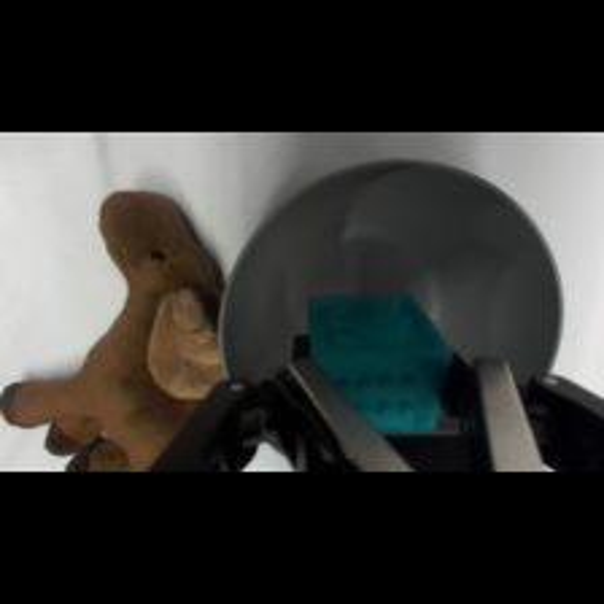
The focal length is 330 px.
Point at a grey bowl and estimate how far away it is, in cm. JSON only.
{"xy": [446, 238], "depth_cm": 19.1}
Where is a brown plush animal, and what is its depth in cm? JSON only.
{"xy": [141, 381], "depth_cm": 18.1}
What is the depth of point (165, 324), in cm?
16.4
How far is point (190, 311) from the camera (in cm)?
15.9
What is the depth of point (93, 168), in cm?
19.8
